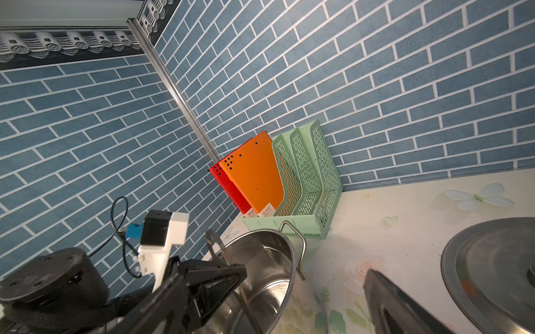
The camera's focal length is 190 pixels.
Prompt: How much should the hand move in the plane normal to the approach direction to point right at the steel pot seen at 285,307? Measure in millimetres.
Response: 21 millimetres right and 210 millimetres down

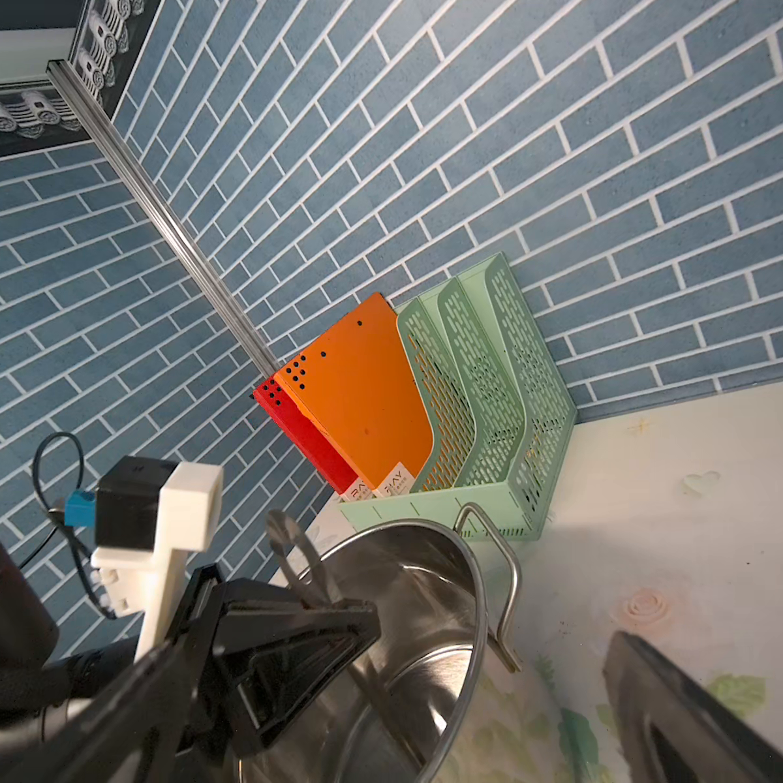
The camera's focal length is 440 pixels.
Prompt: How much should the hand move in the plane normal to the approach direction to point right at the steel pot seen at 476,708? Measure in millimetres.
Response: 54 millimetres right and 181 millimetres down

